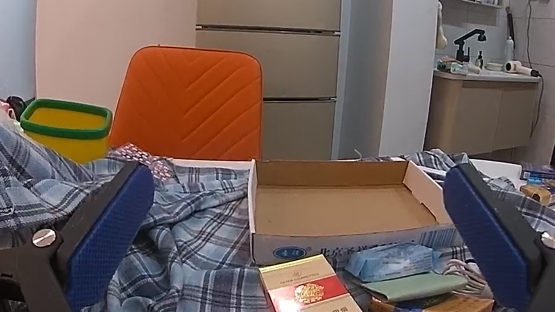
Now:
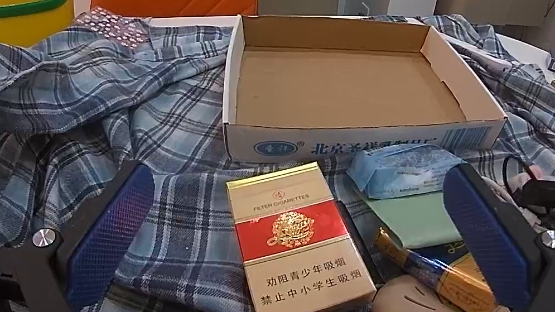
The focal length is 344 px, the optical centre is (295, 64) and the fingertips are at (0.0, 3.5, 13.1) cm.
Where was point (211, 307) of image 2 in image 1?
out of view
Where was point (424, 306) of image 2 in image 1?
out of view
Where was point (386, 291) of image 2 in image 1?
out of view
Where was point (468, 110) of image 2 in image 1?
[442, 220]
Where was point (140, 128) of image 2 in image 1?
[180, 239]
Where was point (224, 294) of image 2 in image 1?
out of view
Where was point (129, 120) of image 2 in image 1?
[171, 232]
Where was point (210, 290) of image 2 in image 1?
out of view
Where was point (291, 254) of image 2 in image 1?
[309, 307]
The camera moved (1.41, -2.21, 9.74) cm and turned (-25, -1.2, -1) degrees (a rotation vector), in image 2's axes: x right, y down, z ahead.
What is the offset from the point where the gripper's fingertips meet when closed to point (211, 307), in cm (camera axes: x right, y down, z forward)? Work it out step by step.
Same point in image 1: out of view, so can't triangulate
Estimated depth ≈ 13.8 cm
Right of the camera ≈ -4.3 cm
Down from the camera ≈ 12.2 cm
Offset = (right, down, depth) − fingertips = (-4.3, 12.2, 13.8) − (0.0, 3.5, 13.1) = (-4.3, 8.7, 0.7) cm
Between the fingers? no
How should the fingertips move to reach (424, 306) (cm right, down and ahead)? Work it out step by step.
Same point in image 1: out of view, so can't triangulate
Estimated depth ≈ 13.4 cm
Right of the camera ≈ 6.5 cm
Down from the camera ≈ 12.3 cm
Offset = (right, down, depth) − fingertips = (6.5, 12.3, 13.4) − (0.0, 3.5, 13.1) = (6.5, 8.8, 0.3) cm
Between the fingers? no
